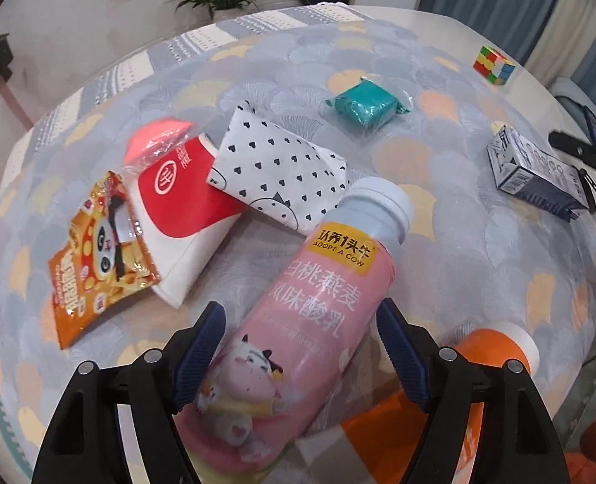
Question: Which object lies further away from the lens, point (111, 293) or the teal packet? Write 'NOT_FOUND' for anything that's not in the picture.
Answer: the teal packet

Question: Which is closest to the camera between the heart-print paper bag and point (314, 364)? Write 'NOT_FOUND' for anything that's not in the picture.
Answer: point (314, 364)

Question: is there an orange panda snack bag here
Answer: yes

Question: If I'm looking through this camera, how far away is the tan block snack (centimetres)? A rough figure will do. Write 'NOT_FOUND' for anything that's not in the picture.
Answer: NOT_FOUND

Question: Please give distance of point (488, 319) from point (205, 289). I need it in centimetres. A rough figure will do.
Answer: 18 cm

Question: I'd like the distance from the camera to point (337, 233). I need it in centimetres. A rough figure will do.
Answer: 10 cm

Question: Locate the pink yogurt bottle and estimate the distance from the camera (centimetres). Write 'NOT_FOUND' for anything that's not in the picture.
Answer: (306, 317), 9 cm

